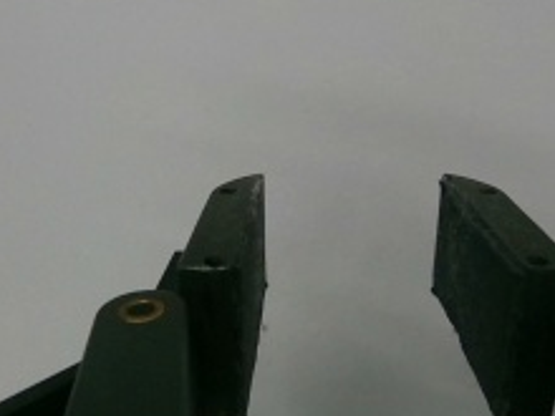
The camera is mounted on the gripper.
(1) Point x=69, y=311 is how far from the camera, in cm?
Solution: 13.8 centimetres
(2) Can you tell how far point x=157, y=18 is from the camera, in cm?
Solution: 19.5 centimetres
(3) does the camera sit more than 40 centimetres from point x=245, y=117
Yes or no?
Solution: No
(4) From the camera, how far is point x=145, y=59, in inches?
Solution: 7.3 inches
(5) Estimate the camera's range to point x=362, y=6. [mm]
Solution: 197 millimetres
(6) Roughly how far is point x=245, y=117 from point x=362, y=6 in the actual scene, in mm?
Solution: 67 millimetres
